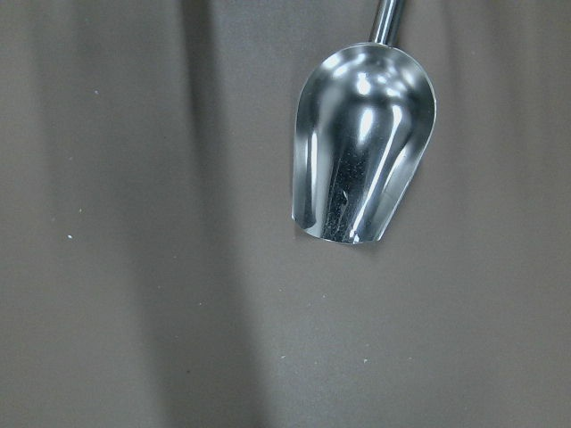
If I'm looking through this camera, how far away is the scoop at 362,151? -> The depth is 306 mm.
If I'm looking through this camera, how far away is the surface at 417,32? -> The depth is 324 mm.
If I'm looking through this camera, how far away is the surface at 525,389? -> The depth is 342 mm.
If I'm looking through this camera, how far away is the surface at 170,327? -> The depth is 341 mm.
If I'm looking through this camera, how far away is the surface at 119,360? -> The depth is 343 mm.
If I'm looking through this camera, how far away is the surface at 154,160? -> The depth is 332 mm.
